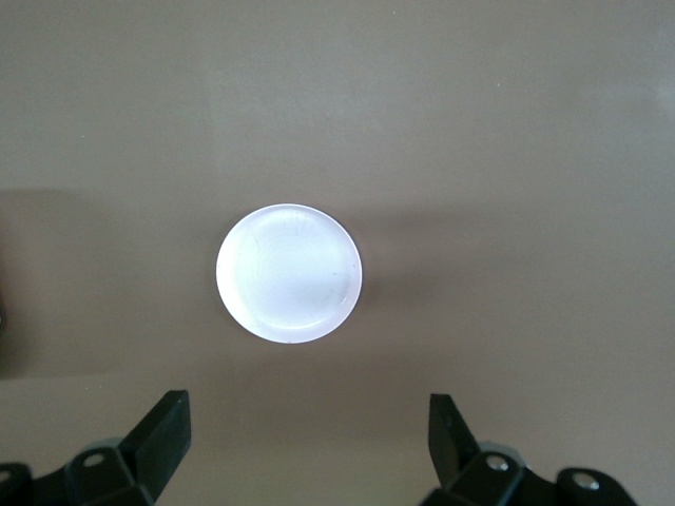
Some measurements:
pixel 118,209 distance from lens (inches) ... 20.3
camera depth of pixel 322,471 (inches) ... 24.0
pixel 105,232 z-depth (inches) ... 20.5
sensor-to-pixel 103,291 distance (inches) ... 21.3
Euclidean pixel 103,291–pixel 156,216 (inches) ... 5.1
